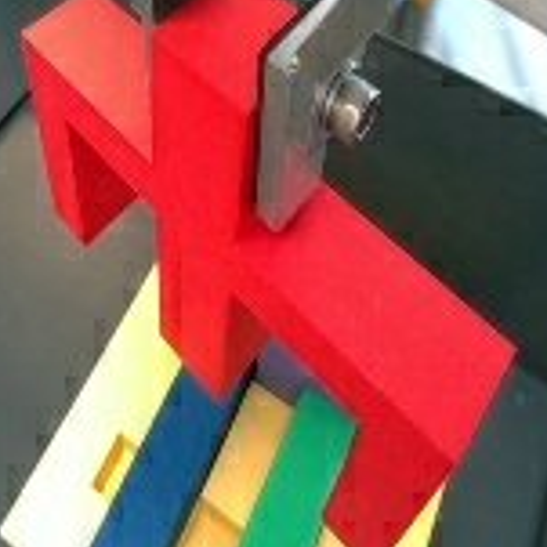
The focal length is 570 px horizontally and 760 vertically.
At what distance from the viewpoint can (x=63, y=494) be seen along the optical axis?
345 millimetres

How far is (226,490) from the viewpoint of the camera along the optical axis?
0.358m

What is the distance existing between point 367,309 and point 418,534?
0.254 meters

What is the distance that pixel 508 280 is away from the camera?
43.7cm

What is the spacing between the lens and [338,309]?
141 mm

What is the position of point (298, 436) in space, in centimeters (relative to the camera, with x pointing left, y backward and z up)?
(-1.4, -35.0, -7.4)

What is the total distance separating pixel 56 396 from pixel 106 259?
0.338 ft

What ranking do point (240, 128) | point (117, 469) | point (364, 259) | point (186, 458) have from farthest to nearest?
point (117, 469)
point (186, 458)
point (364, 259)
point (240, 128)

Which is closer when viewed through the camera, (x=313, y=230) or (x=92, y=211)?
(x=313, y=230)

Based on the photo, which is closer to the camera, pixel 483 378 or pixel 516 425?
pixel 483 378

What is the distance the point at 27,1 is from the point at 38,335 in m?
0.260

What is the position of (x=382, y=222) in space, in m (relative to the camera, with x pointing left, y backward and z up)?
(-0.085, -0.464, 0.030)

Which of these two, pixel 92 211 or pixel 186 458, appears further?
pixel 186 458

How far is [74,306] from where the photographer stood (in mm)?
461

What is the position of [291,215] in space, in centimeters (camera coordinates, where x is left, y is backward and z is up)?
(-0.4, -14.2, 1.1)

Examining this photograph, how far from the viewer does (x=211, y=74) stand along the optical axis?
123 mm

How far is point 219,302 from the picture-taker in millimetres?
163

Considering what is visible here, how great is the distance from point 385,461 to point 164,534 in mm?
210

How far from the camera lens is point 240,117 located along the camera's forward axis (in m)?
0.120

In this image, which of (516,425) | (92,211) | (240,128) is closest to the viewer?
(240,128)

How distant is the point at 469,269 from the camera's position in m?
0.450

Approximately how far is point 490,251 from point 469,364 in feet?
1.027

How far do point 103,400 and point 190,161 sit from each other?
0.267 meters
